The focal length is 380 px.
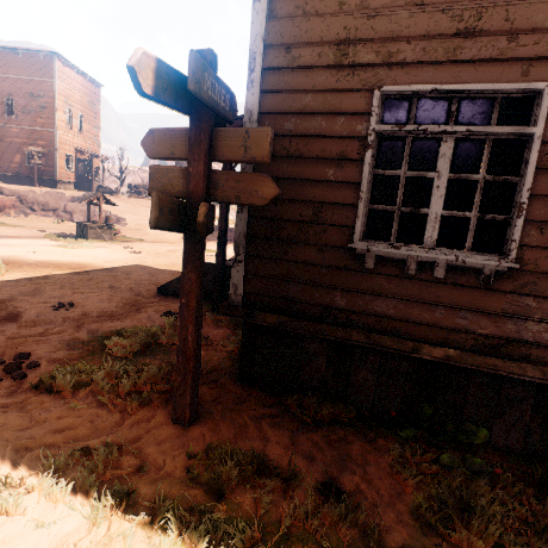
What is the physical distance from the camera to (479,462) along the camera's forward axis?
294 centimetres

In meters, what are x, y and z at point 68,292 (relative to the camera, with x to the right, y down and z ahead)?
(-4.49, 0.42, 8.32)

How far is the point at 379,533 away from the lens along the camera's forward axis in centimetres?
249

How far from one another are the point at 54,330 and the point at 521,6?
6833 millimetres

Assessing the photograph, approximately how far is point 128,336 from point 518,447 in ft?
16.9

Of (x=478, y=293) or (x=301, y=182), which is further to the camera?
(x=301, y=182)

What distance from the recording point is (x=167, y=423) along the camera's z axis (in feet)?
11.8

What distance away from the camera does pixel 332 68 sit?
149 inches

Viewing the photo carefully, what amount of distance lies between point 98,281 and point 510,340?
912 centimetres

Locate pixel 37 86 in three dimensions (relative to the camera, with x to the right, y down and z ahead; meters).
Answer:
(-20.13, -15.87, 33.21)

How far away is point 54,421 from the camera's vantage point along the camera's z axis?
3421 mm

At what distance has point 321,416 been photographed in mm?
3890

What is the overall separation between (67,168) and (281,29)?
129 ft

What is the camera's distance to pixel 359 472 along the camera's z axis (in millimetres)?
3086

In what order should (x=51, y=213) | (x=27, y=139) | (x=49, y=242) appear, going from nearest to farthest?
(x=49, y=242) < (x=51, y=213) < (x=27, y=139)

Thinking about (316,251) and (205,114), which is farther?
(316,251)

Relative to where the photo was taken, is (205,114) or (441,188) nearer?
(205,114)

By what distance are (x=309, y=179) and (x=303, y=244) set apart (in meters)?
0.67

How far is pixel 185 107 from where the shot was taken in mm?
3039

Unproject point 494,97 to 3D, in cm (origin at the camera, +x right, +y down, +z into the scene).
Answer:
(191, -152, 336)

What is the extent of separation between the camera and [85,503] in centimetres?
247

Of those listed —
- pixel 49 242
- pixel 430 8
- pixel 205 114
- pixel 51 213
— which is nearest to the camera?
pixel 205 114

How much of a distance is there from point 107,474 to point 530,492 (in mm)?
3380
